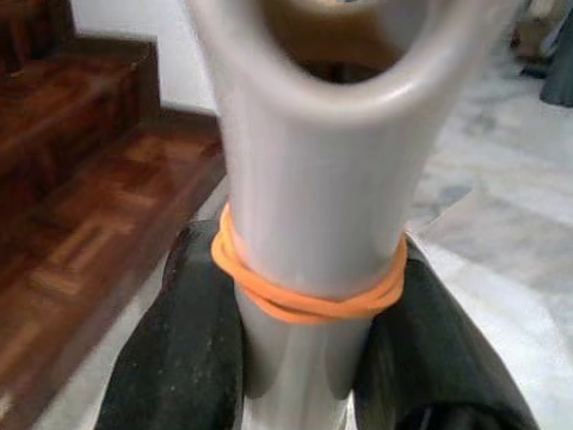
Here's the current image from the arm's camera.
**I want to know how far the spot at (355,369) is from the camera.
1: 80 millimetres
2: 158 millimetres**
1: 80 millimetres

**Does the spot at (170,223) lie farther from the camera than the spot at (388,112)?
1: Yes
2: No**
1: Yes

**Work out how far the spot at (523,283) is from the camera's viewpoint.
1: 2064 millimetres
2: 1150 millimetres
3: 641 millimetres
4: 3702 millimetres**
2: 1150 millimetres

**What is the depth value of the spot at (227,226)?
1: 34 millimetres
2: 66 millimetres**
2: 66 millimetres

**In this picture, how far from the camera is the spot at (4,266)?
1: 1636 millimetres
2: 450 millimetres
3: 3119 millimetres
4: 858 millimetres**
4: 858 millimetres

